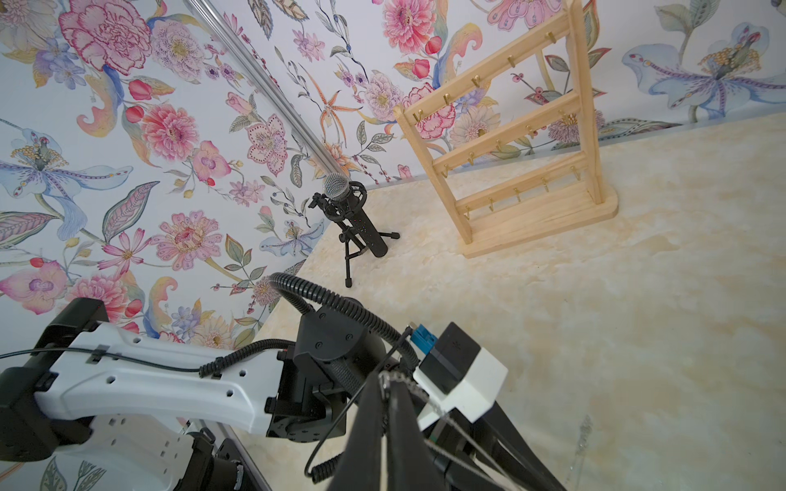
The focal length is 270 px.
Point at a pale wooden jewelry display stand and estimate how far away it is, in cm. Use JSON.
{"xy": [582, 203], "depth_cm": 43.7}
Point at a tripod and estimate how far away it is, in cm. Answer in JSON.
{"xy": [337, 213], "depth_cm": 56.7}
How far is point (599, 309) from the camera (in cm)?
34.8
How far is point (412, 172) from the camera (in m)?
0.848
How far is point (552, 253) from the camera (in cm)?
42.7
